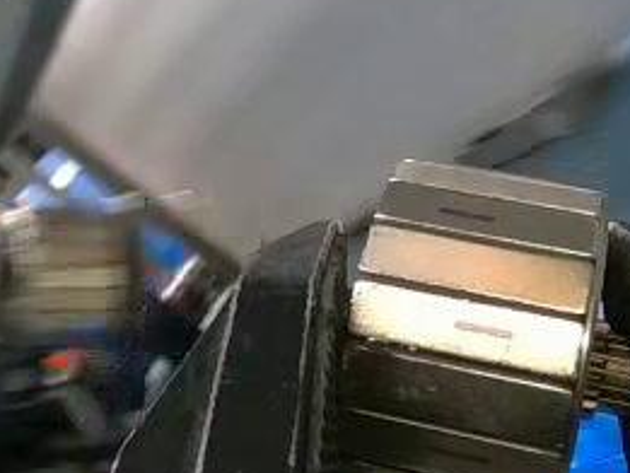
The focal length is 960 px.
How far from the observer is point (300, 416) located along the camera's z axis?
68mm

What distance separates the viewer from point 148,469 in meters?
0.068

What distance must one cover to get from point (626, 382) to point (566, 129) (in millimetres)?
702

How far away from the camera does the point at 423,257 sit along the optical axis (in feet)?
0.300

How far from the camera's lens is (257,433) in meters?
0.067

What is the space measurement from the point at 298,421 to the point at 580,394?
2.9 centimetres

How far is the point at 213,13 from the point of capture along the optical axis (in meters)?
0.921

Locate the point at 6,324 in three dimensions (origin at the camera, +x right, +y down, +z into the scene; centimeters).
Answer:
(-6.8, 1.9, 21.6)

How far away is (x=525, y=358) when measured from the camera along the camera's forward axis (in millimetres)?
84

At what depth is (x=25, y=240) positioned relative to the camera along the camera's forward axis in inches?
8.50

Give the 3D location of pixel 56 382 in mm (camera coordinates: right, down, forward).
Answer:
(-63, 36, 240)

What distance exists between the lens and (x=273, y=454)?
2.56 inches

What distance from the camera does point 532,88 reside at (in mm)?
795

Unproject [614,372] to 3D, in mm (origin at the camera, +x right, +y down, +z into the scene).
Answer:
(28, 13, 88)
